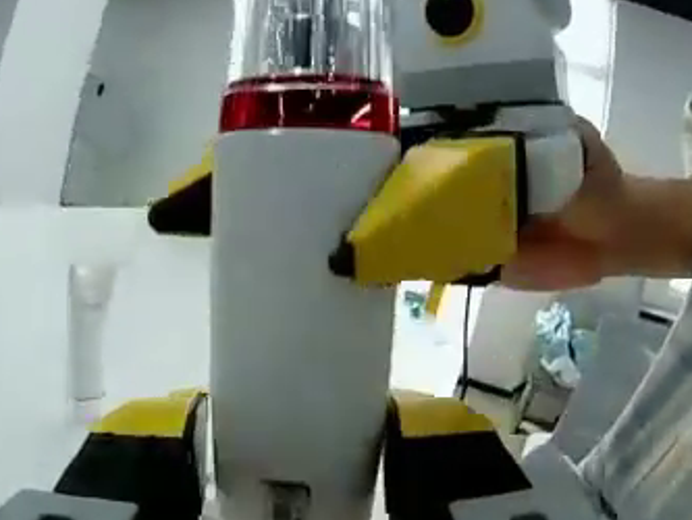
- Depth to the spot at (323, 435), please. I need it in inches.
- 3.3 in.
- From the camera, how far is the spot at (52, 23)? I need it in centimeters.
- 197.7 cm.
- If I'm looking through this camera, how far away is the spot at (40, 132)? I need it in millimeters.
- 2240 mm.
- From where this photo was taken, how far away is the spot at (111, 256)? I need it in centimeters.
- 86.8 cm.
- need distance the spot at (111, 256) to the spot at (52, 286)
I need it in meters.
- 0.243 m.
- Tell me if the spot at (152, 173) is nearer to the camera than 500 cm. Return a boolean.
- True
